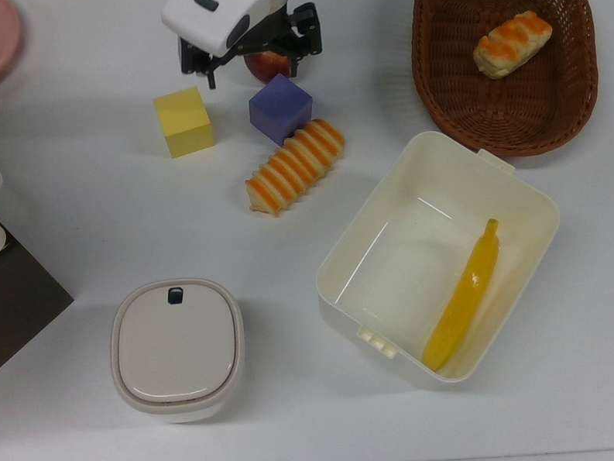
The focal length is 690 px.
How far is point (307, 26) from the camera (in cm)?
69.2
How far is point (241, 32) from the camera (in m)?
0.589
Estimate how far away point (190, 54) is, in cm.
69.5
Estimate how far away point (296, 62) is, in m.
0.755
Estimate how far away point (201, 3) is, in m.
0.574
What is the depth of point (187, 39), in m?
0.582
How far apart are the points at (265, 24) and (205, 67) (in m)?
0.117
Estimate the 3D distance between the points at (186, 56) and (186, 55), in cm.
0.1
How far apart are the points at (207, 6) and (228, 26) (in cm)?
2.5
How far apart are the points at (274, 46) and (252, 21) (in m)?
0.113
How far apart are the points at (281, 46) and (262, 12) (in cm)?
11.8
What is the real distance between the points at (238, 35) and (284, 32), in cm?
11.7
